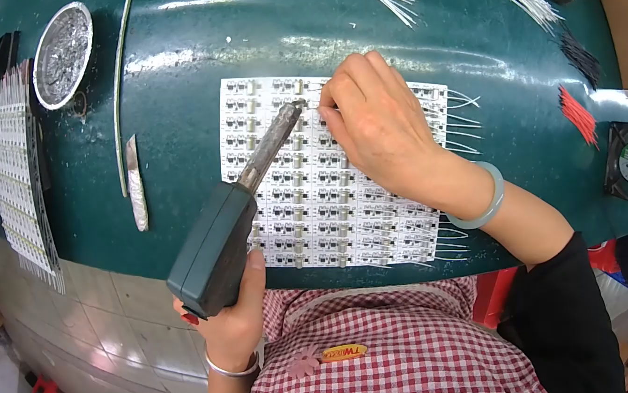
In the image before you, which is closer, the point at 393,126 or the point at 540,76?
the point at 393,126

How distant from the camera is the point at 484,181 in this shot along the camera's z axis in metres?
0.227

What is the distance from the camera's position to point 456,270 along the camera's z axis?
12.53 inches

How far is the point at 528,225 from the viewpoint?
226mm

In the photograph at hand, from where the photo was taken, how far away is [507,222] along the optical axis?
0.759 ft

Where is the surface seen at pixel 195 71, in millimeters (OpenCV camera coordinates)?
(-124, -122, 258)

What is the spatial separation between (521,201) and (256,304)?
0.258 meters

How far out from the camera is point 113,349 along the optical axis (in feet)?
4.689

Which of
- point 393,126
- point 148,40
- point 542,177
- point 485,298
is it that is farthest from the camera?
point 485,298

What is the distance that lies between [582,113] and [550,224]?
0.193m

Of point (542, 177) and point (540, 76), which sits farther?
point (542, 177)

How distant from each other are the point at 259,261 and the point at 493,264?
0.293 metres

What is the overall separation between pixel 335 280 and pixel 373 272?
4.4cm

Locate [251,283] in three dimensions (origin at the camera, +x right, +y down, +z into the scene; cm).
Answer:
(-4.9, 6.8, 21.4)

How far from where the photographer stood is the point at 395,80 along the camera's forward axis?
0.717 ft

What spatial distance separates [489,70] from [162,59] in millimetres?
361

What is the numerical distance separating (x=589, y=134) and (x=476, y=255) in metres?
0.256

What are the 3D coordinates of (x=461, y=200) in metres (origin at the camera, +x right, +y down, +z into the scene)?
(0.127, 0.005, 0.227)

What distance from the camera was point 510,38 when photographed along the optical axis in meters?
0.246

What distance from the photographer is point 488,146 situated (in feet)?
0.917

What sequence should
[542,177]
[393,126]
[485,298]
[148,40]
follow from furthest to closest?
[485,298] > [542,177] > [148,40] > [393,126]

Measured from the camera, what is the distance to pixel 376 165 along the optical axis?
224 millimetres
